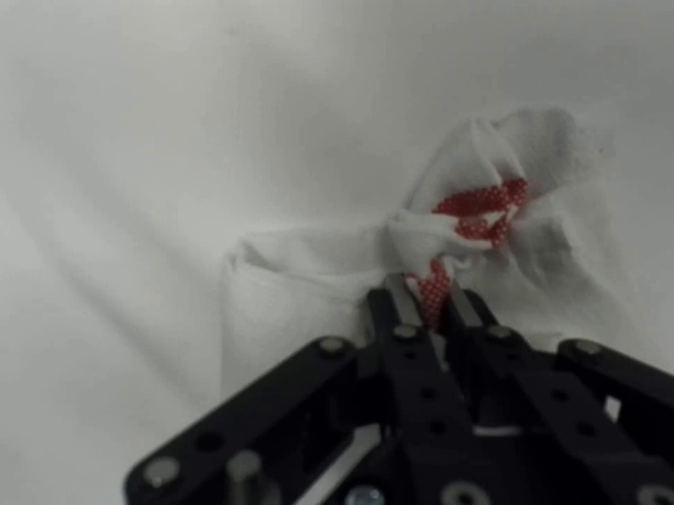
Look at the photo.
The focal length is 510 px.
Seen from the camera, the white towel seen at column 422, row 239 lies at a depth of 17 centimeters.
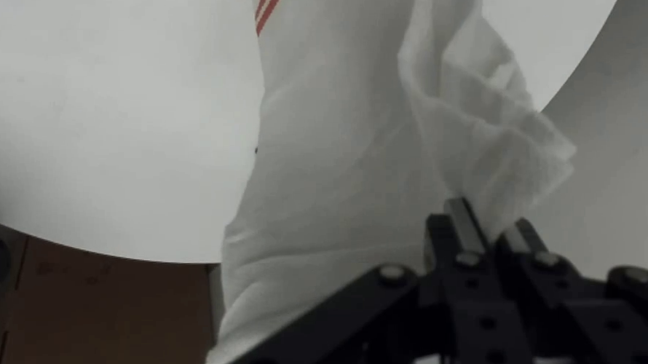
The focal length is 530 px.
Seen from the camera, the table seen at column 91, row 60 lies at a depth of 59 centimeters.
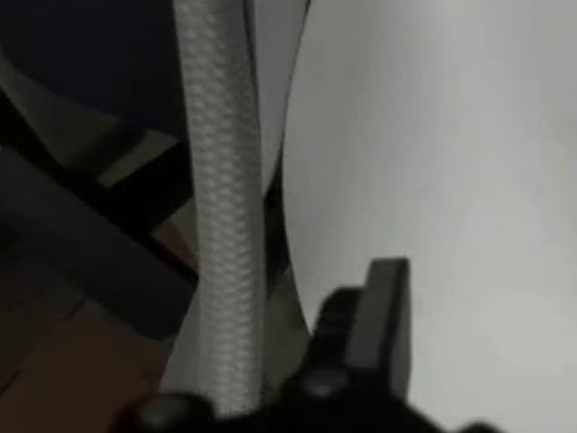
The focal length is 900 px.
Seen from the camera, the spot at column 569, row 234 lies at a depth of 61 centimeters.
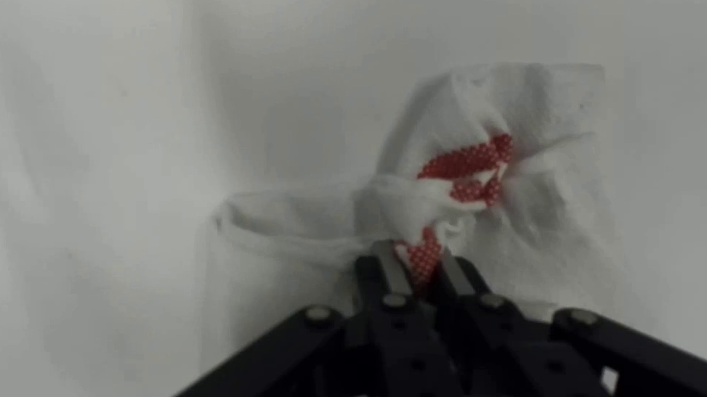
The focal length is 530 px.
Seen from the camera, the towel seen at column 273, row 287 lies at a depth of 19 centimeters.
